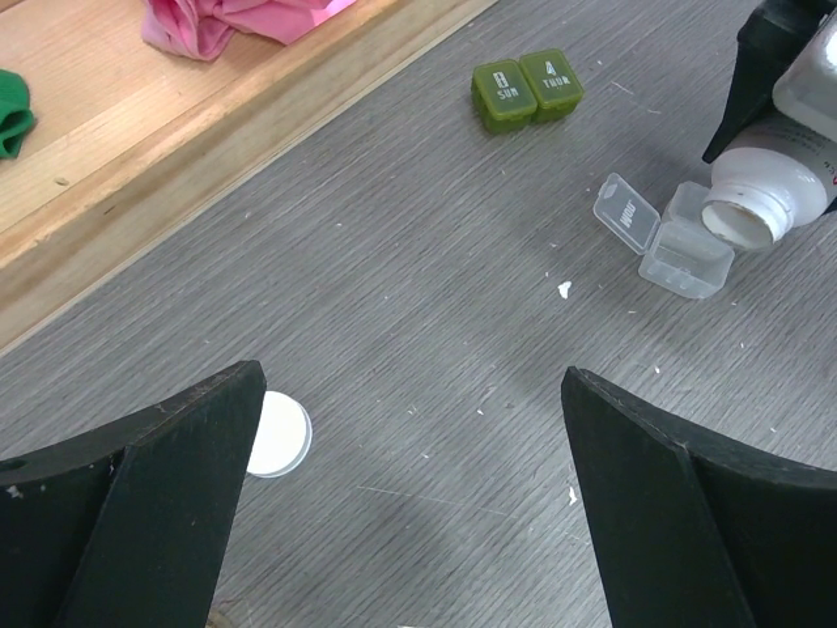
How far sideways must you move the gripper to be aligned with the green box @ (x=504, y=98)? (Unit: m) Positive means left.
-0.051
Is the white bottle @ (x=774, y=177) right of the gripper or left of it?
right
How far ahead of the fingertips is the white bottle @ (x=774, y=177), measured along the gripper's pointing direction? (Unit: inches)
4.0
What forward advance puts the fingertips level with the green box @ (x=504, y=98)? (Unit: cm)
20.4
